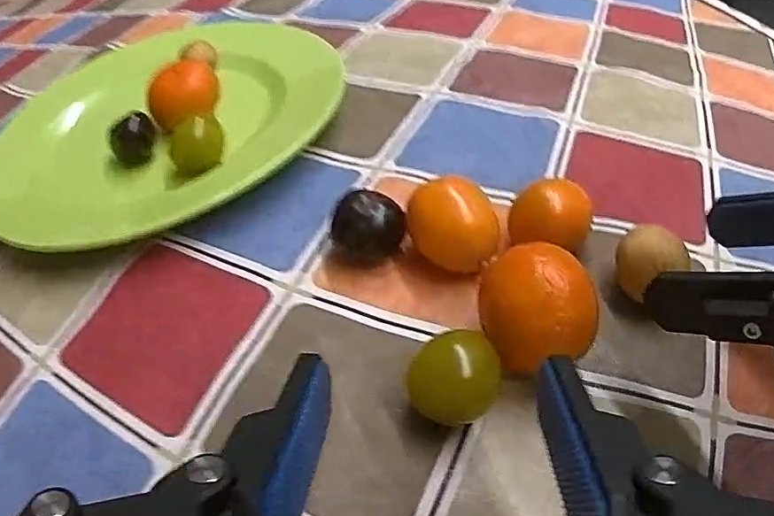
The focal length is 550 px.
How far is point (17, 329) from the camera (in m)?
0.175
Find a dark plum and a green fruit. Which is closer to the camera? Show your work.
Dark plum: pixel (367, 226), depth ≈ 19.2 cm
Green fruit: pixel (453, 376), depth ≈ 14.3 cm
Depths: 14.3 < 19.2
Answer: green fruit
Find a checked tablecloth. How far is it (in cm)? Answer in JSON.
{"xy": [626, 159], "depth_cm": 25.3}
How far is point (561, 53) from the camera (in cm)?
34.0
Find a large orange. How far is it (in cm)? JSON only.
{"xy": [537, 307], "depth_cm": 14.8}
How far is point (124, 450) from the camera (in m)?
0.144
